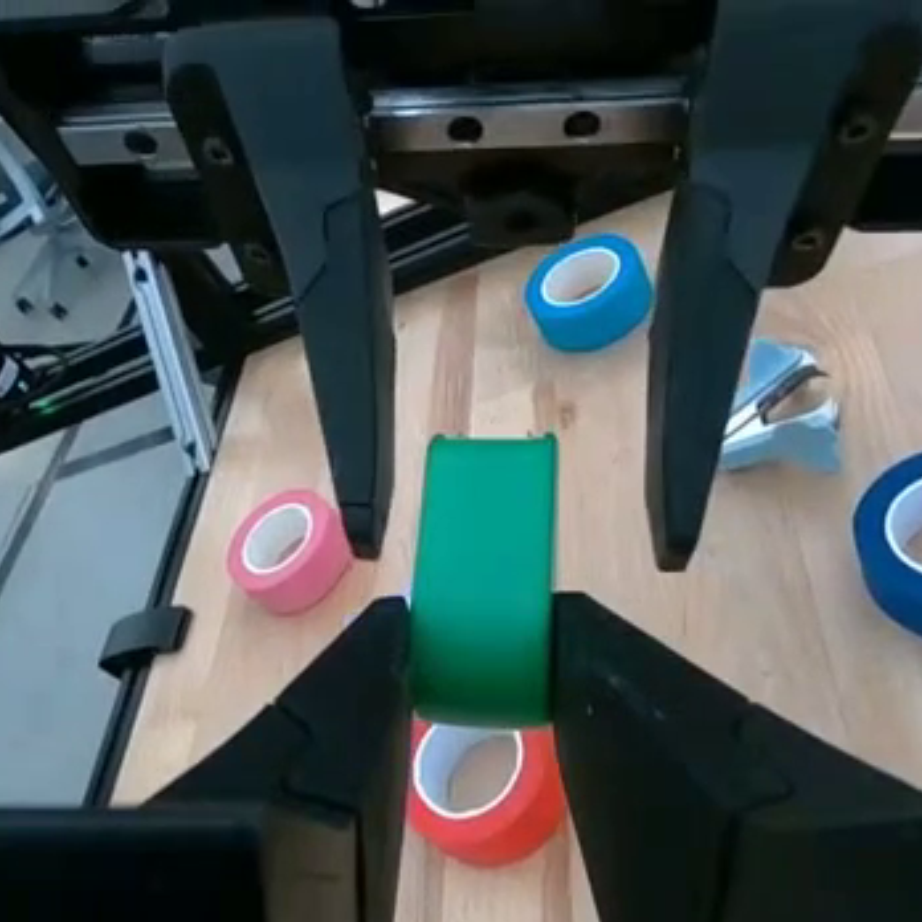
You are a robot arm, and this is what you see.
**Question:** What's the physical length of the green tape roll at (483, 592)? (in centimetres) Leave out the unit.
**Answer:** 3.7

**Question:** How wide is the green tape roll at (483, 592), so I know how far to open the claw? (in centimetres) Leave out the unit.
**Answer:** 1.7

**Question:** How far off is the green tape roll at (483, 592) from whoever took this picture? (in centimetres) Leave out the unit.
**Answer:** 10.5

